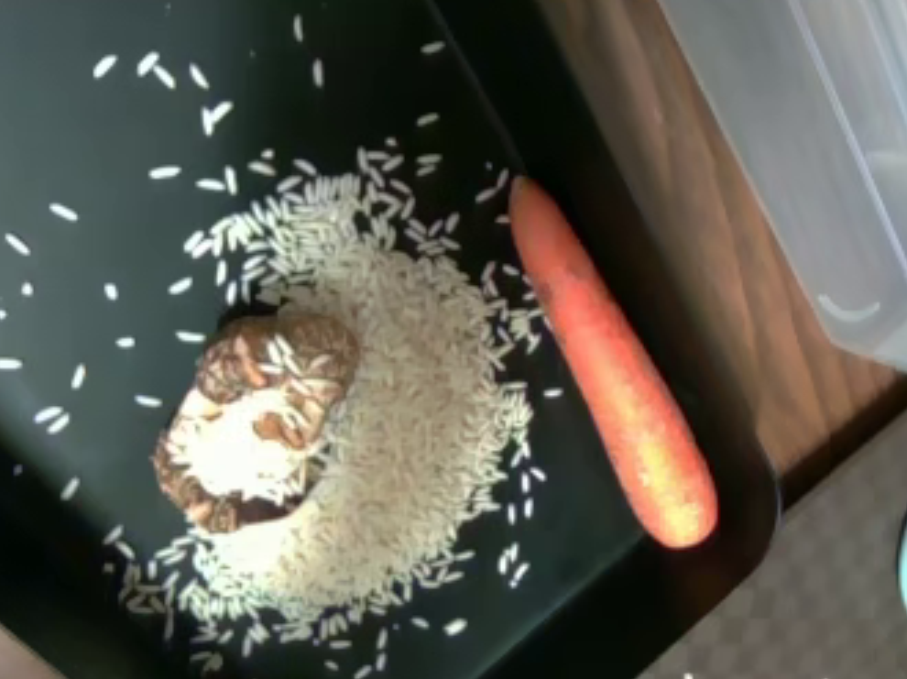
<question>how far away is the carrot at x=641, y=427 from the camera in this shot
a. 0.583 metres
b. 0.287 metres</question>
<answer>b.</answer>
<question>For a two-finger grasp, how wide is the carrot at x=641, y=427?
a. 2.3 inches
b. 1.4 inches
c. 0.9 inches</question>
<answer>c.</answer>
